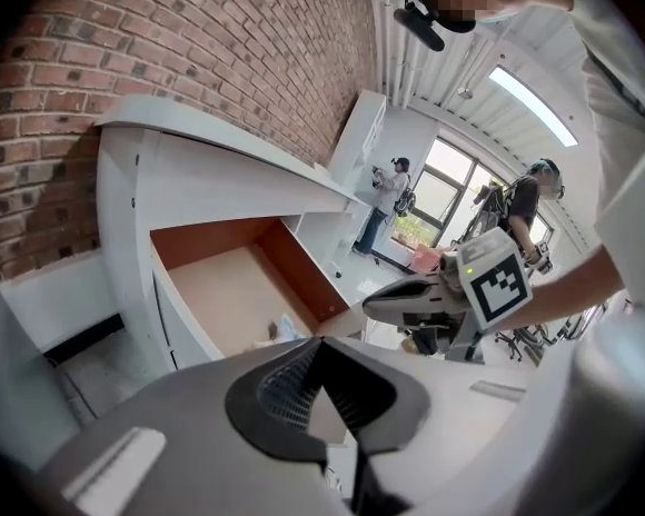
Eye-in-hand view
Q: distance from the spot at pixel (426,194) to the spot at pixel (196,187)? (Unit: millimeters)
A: About 3596 mm.
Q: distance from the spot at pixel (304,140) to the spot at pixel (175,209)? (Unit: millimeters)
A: About 1346 mm.
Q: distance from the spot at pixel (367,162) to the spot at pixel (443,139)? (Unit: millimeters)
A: About 1637 mm.
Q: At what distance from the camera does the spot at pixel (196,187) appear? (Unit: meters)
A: About 0.125 m.
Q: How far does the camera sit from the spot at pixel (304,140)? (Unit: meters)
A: About 1.146 m.
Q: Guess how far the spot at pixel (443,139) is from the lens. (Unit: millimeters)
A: About 2384 mm.
